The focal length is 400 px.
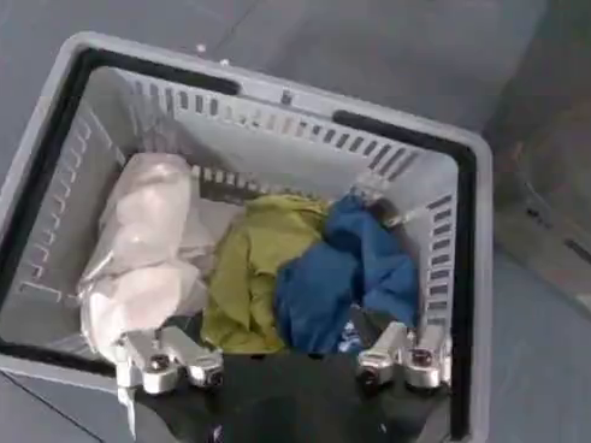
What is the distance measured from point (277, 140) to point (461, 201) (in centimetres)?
18.9

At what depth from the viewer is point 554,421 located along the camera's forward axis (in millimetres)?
535

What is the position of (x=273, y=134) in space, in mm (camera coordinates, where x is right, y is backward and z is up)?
(-23, -405, 89)

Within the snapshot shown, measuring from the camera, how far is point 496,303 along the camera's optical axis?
56.7 cm

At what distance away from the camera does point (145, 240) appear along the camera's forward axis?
1.285 ft

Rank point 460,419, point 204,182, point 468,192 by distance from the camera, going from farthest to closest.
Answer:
1. point 204,182
2. point 468,192
3. point 460,419

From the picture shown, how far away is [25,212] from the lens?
294mm

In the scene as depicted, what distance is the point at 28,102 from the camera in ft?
1.583

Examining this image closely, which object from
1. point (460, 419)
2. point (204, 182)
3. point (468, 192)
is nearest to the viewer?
point (460, 419)

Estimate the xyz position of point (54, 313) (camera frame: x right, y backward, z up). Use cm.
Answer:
(-22.3, -34.9, -8.5)

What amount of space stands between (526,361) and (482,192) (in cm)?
30.5

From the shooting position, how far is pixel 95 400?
0.415 metres

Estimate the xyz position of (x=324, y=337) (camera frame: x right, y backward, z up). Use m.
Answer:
(0.028, -0.392, -0.114)

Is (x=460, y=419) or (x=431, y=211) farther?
(x=431, y=211)

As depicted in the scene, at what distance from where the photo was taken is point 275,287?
451 mm

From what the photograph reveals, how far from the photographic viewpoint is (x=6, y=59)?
49.1cm

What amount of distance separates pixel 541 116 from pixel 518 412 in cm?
42.9

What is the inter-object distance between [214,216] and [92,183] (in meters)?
0.143

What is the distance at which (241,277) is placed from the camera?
1.459ft

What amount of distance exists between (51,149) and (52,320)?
154 mm

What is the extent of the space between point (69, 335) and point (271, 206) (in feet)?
0.846

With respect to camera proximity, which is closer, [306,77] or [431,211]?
[431,211]

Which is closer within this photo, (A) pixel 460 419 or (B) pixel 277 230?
(A) pixel 460 419
